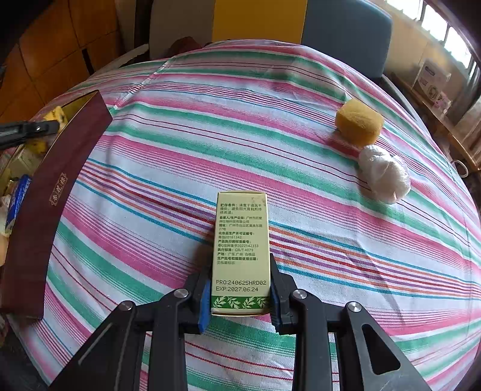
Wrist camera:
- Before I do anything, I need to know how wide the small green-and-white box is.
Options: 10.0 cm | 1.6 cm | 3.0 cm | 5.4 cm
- 3.0 cm
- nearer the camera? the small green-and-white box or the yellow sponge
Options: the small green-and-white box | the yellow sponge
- the small green-and-white box
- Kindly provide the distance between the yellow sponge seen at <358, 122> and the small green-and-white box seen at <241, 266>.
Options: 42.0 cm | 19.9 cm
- 19.9 cm
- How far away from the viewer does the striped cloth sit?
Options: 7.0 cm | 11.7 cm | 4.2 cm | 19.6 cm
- 19.6 cm
